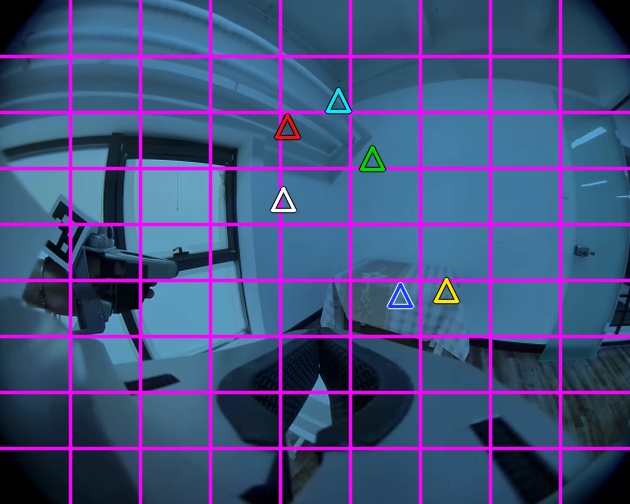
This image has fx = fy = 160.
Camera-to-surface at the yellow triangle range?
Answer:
72.1 centimeters
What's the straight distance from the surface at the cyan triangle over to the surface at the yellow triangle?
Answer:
143.4 centimeters
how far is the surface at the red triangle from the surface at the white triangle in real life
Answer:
66.7 centimeters
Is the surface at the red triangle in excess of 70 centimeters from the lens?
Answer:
yes
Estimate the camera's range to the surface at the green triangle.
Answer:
140.6 centimeters
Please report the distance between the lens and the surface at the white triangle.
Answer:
130.4 centimeters
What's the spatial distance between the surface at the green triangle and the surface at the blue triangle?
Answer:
132.3 centimeters
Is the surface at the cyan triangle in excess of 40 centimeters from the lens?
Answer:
yes
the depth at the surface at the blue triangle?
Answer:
82.2 centimeters
